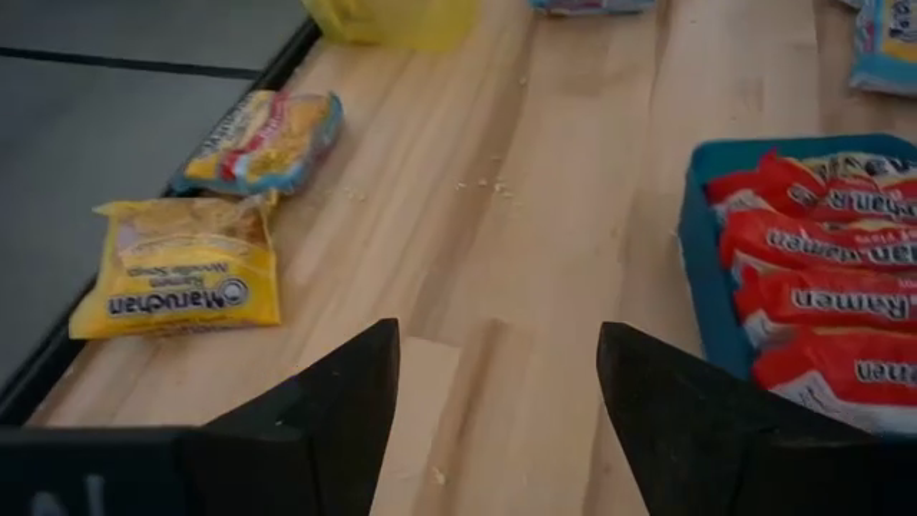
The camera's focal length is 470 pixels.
**Tell me the horizontal and vertical moves to align the end effector with the blue-trimmed plastic ramen packet located at (262, 151). Reply in plain English.**
In its own frame, the gripper should go toward the blue-trimmed plastic ramen packet located at (262, 151) by 185 mm to the left and 10 mm up.

**how much left or right till im lined up with the Maruchan packet located at (841, 371)
Reply in plain English.**
In the left-right direction, the Maruchan packet located at (841, 371) is displaced from the claw by 129 mm to the right.

**100 mm forward along the gripper axis — would that still leave it short of the Maruchan packet located at (841, 371)?**
no

**Estimate the vertical offset, in the end effector's frame, from the end-effector axis to the Maruchan packet located at (841, 371). Reply in plain English.**
In the gripper frame, the vertical correction needed to align with the Maruchan packet located at (841, 371) is 40 mm down.

